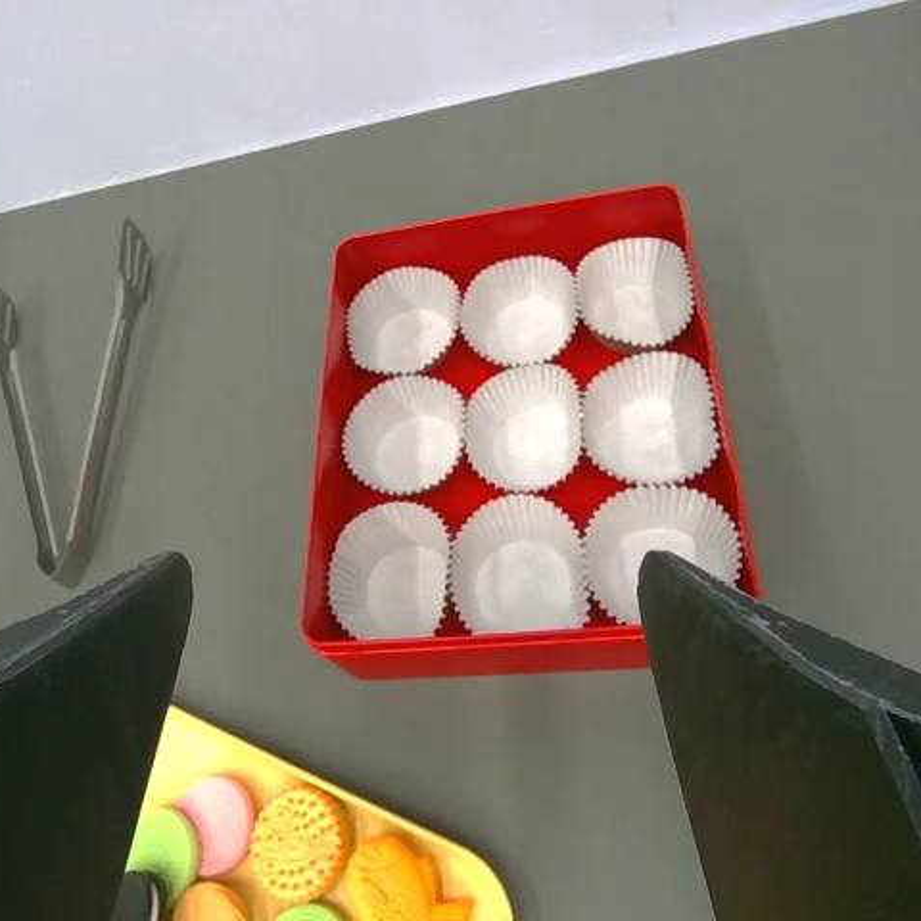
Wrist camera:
From the camera's view, which way would the orange cookie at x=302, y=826 have to be slid to move it toward the gripper, right or left?
Right
If the camera pans left, will the orange cookie drift toward the middle of the frame?
Yes
